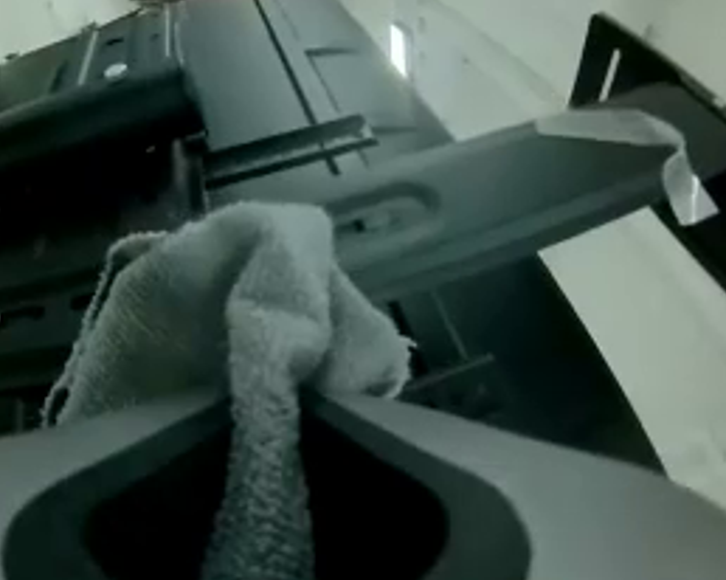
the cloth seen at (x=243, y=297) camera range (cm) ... 10
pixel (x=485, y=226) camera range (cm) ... 19
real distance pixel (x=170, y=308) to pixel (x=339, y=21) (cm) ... 53
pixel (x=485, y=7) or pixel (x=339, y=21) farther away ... pixel (x=485, y=7)
